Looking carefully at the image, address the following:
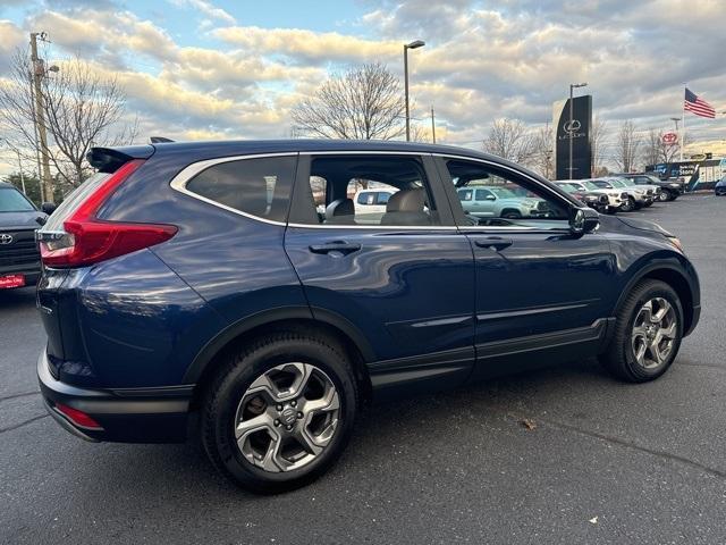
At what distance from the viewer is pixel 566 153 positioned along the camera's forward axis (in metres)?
44.3

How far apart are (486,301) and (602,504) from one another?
3.86 feet

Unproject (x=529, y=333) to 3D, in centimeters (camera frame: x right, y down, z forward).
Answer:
(104, 38, 321)

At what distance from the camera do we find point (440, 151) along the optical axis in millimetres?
3105

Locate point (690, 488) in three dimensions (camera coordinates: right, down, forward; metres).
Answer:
(1.61, 1.06, 2.52)

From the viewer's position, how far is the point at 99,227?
228cm

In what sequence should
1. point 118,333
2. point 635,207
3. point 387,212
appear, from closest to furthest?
1. point 118,333
2. point 387,212
3. point 635,207

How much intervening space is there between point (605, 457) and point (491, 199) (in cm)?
785

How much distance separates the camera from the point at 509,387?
3820mm

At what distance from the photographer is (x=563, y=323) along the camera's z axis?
3352mm

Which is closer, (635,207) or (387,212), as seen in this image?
(387,212)

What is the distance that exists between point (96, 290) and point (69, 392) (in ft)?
1.66

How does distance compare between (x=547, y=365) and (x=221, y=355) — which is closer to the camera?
(x=221, y=355)

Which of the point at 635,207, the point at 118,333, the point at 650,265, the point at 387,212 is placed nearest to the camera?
the point at 118,333

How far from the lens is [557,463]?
278 cm

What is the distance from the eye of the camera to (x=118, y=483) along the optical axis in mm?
2734

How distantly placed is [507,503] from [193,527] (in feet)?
4.84

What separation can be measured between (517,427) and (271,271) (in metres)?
1.87

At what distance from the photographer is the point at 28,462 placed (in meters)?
2.97

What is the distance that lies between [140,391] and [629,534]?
2232 millimetres

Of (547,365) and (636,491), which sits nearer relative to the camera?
(636,491)

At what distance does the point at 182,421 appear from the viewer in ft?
7.85

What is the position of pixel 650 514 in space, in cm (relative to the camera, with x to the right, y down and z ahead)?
(131, 110, 234)
